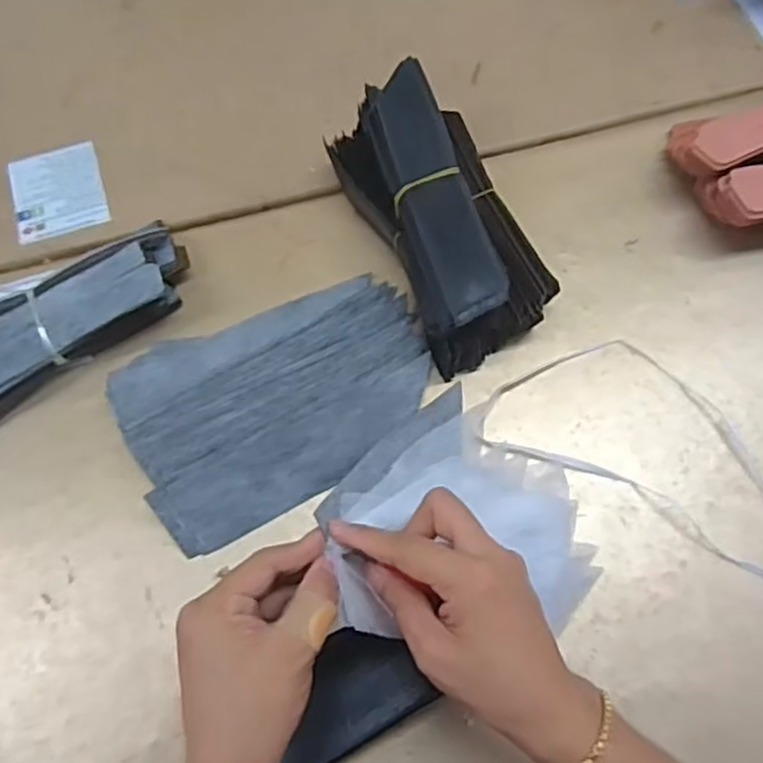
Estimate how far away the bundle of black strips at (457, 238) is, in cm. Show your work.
Edge pixels: (366, 87), (515, 343)
Actual span ≈ 22.0 cm
Span in pixels = √((515 - 366)² + (343 - 87)²) = 296 px
Focal length ≈ 720 px
Distance from the camera = focal length · actual span / span in pixels = 720 · 22.0 / 296 = 53.5 cm
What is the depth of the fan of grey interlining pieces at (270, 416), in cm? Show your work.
Edge pixels: (139, 469), (428, 353)
Actual span ≈ 22.2 cm
Span in pixels = √((428 - 139)² + (469 - 353)²) = 311 px
Distance from the camera = focal length · actual span / span in pixels = 720 · 22.2 / 311 = 51.4 cm
